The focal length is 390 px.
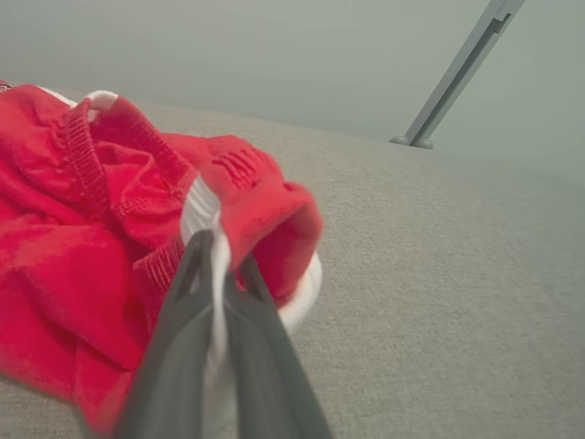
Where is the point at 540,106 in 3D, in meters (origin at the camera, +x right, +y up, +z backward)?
(0.522, 0.241, -0.918)

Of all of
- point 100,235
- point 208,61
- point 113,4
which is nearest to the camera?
point 100,235

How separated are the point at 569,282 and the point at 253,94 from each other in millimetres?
528

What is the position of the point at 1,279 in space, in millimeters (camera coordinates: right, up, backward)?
(-111, -24, -134)

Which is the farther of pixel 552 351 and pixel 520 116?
pixel 520 116

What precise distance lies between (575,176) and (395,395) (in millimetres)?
1157

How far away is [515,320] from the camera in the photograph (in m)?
0.285

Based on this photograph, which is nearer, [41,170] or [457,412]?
[41,170]

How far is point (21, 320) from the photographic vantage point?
140mm

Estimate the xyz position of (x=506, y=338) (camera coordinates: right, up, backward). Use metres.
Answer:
(0.131, -0.074, -0.268)

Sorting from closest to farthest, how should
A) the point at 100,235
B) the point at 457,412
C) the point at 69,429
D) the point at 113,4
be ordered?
the point at 69,429, the point at 100,235, the point at 457,412, the point at 113,4

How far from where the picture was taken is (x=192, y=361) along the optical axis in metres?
0.065

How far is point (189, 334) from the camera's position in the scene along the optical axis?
6.9 cm

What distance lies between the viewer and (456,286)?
28.7cm

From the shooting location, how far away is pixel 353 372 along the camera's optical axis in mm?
203

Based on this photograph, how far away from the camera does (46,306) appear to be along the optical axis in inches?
5.43

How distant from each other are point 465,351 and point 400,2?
0.604m

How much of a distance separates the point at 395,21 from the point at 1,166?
0.670 metres

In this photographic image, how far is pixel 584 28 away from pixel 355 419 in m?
0.920

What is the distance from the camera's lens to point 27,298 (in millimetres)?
141

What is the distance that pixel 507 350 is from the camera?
26.1cm

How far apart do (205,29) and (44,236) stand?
54.0cm

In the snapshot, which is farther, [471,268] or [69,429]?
[471,268]
